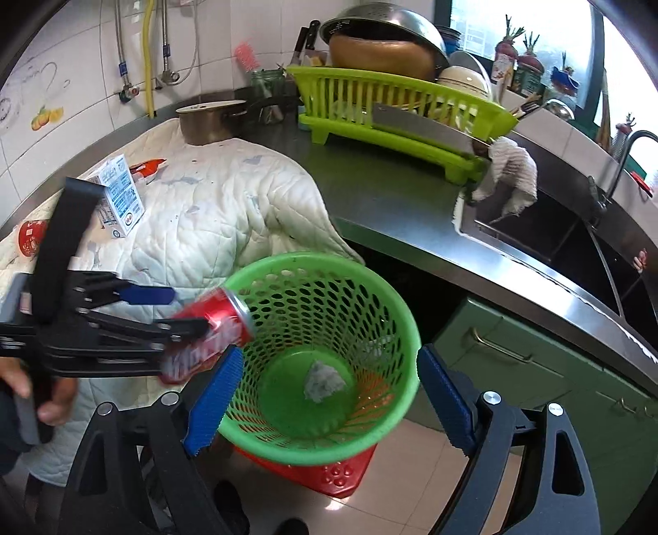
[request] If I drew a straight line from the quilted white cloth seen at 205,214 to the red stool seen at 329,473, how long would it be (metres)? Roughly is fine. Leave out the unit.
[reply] 0.47
